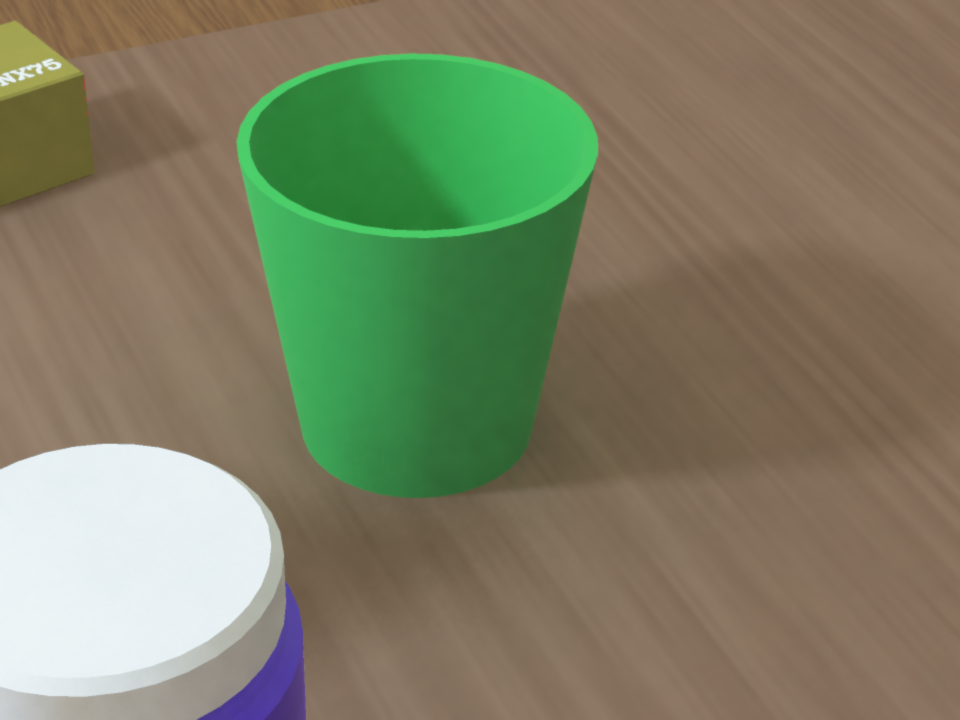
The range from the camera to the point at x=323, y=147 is 552 mm.
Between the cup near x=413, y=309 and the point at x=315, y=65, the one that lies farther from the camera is the point at x=315, y=65.
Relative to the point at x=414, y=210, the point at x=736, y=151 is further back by 119 mm.
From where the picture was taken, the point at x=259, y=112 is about 527 mm away.
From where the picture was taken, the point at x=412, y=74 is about 553 mm away.
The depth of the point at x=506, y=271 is 498 mm.
